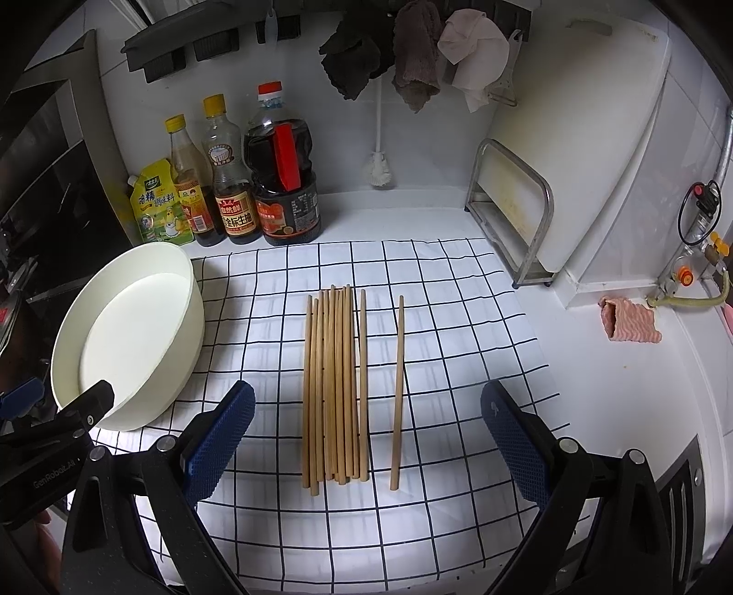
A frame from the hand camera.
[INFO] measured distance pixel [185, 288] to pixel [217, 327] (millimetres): 87
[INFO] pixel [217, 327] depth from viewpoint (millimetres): 341
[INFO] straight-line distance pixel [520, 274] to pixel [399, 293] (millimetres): 185
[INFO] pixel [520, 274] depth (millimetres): 370
